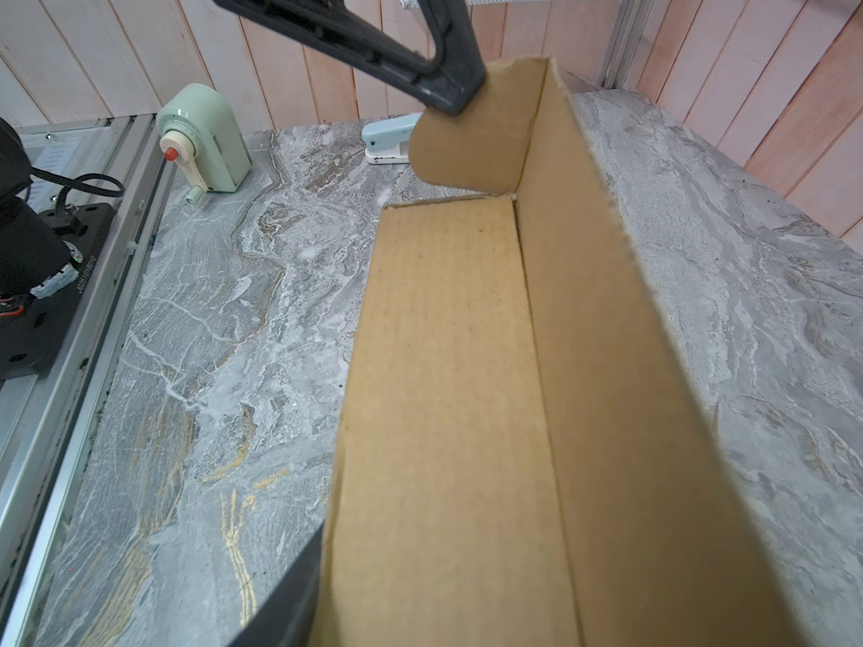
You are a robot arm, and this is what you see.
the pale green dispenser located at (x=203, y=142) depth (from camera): 376 mm
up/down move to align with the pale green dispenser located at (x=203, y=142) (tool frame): 73 mm up
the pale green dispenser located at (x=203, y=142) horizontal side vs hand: Left
